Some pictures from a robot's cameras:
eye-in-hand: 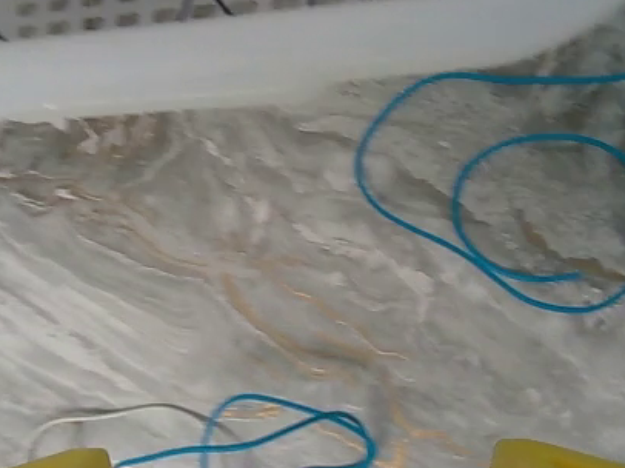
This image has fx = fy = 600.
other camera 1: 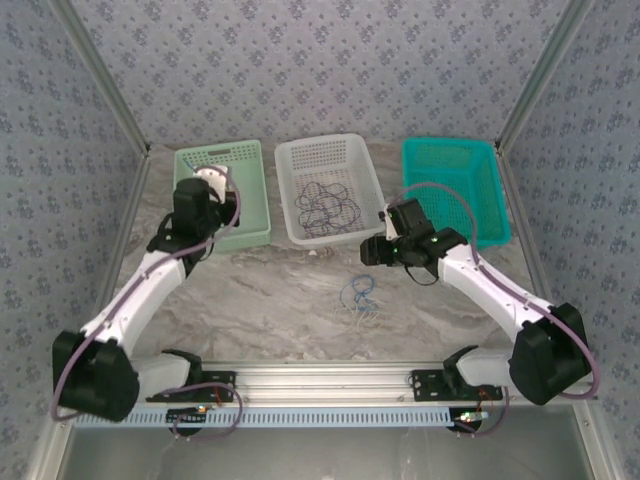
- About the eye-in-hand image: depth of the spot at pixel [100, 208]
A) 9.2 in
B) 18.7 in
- A
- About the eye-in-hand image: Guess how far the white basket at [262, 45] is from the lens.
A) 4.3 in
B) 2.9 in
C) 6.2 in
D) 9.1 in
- A
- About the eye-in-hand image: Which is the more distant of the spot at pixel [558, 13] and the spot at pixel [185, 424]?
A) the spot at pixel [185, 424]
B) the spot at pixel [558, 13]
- A
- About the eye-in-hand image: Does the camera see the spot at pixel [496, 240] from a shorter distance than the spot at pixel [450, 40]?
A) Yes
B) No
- B
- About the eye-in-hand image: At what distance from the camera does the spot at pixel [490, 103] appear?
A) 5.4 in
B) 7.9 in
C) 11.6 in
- B
